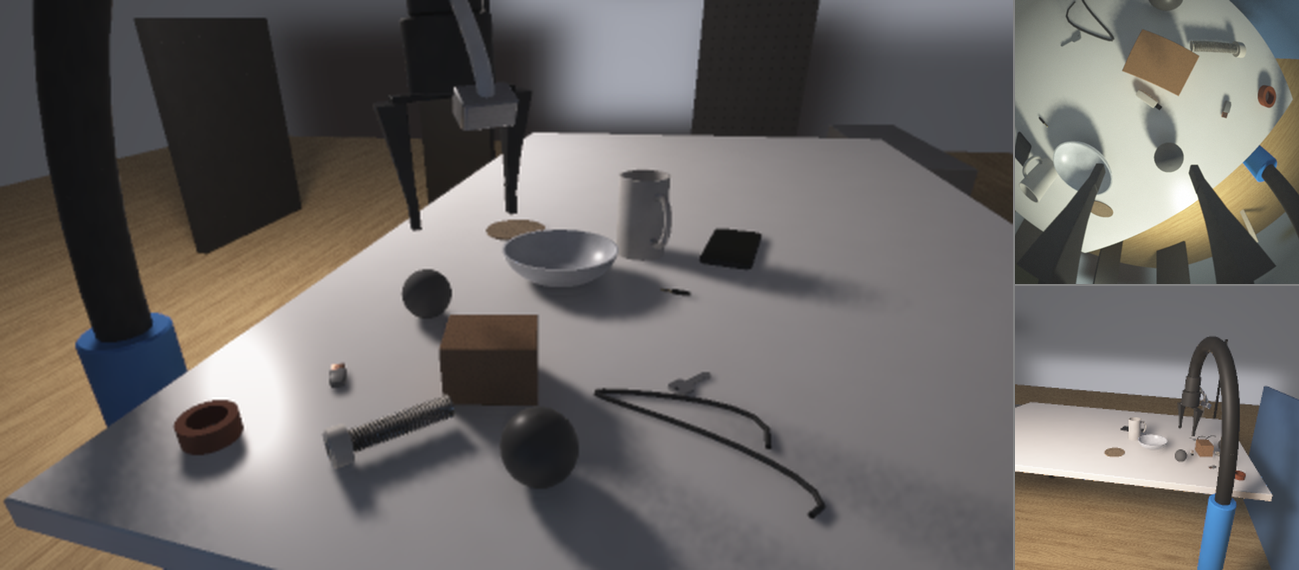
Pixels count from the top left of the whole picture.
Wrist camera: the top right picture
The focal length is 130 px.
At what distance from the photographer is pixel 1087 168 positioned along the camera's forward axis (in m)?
0.287

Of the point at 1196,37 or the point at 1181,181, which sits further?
the point at 1181,181

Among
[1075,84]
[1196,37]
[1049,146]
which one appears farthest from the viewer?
[1049,146]

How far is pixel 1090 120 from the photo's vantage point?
23.8cm

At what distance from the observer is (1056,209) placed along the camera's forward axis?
40.2cm

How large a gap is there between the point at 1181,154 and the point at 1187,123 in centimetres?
6.2

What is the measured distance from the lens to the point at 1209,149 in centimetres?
27.5

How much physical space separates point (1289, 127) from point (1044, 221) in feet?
7.578

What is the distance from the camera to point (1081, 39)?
16.3cm

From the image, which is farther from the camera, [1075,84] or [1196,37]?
[1075,84]

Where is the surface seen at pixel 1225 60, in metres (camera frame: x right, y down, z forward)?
(0.129, -0.151, 0.191)

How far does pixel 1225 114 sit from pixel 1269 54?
0.196 m

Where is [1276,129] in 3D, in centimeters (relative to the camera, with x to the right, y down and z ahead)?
(121.4, -12.6, 94.6)

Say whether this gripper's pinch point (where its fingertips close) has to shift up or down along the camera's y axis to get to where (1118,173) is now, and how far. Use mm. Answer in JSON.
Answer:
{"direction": "down", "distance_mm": 46}

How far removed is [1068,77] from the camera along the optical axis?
19.5 centimetres

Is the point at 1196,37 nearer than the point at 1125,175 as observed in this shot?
Yes

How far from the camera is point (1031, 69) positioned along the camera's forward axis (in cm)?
17.0

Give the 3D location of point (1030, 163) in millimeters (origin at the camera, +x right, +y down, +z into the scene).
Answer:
(-413, 72, 288)

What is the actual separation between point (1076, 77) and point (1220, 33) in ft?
0.930

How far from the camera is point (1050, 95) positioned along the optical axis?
0.205 m

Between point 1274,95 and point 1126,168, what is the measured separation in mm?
381

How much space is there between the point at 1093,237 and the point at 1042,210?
1.012 feet

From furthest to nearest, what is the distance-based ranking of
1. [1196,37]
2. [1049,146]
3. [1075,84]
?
1. [1049,146]
2. [1075,84]
3. [1196,37]

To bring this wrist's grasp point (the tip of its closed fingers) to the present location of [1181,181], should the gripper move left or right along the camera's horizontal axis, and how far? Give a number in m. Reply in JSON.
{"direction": "right", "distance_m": 0.072}

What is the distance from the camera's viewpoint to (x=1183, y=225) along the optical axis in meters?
1.582

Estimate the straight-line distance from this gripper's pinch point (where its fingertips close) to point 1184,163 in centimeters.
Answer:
17.0

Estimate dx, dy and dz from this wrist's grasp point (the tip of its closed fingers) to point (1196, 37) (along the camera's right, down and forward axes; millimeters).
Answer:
(82, -212, 35)
